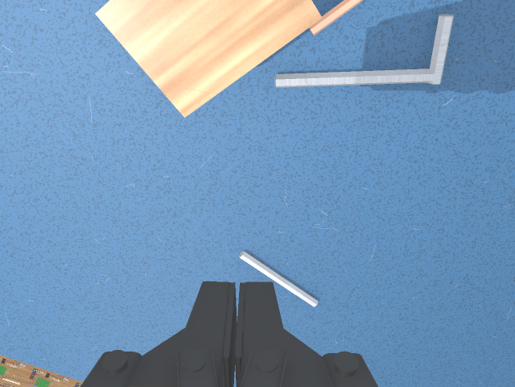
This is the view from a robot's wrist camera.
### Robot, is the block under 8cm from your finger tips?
No.

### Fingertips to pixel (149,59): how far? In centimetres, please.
10.8cm.

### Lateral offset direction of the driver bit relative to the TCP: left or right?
Right.

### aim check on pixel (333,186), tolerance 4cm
No.

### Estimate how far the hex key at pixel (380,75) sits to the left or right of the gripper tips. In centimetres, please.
Right: 6.7cm.

